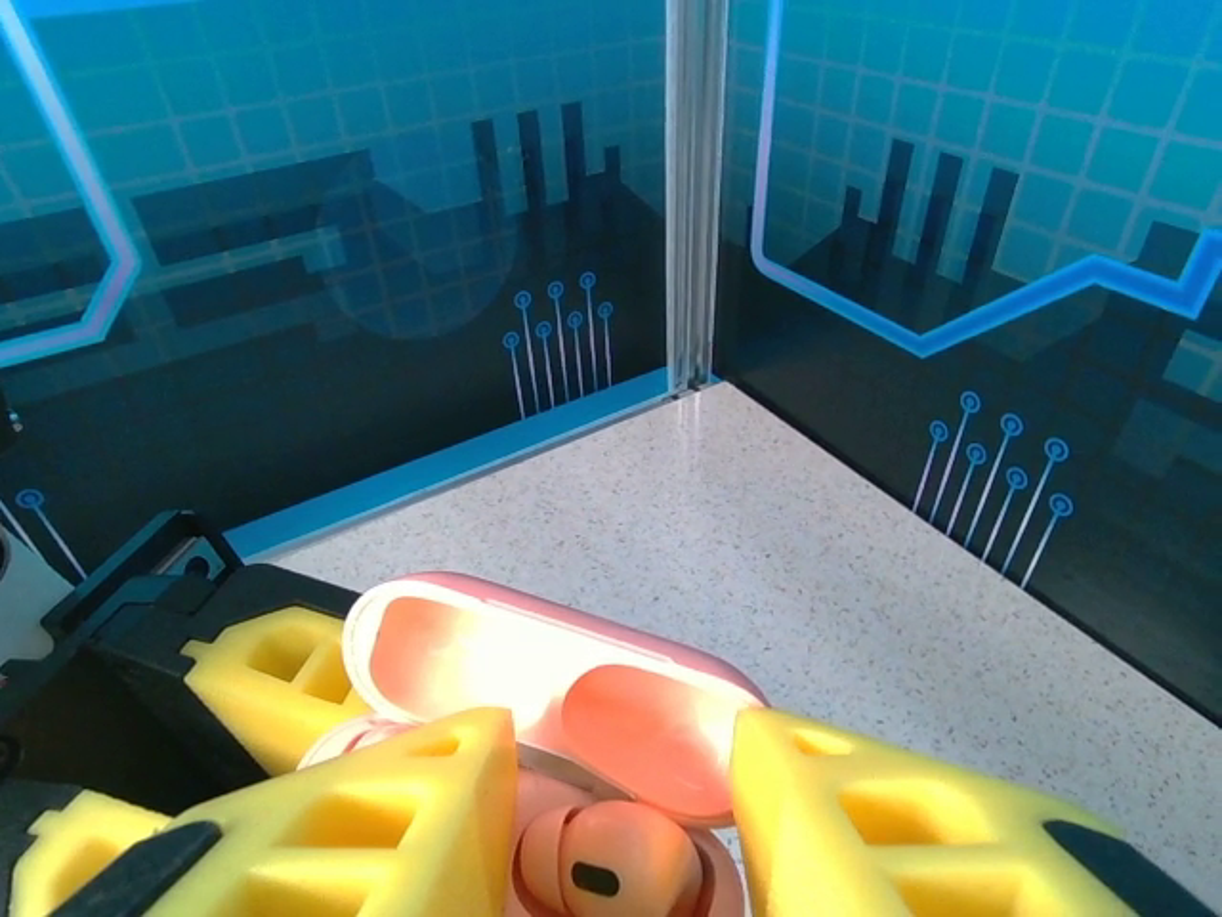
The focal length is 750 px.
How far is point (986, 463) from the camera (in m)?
0.587
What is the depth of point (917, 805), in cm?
7.0
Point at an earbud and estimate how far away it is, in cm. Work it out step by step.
Position in the image: (604, 858)
Endpoints: (520, 858), (699, 858)
Apparent size = 699 − 520 = 179 px
Physical size ≈ 2.2 cm
Distance = focal length × physical size / apparent size = 750 × 2.2 / 179 = 9.2 cm
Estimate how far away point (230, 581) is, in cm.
12.9
